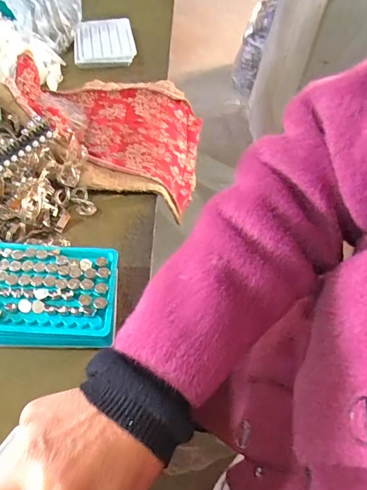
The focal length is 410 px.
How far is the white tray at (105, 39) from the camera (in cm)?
72.2
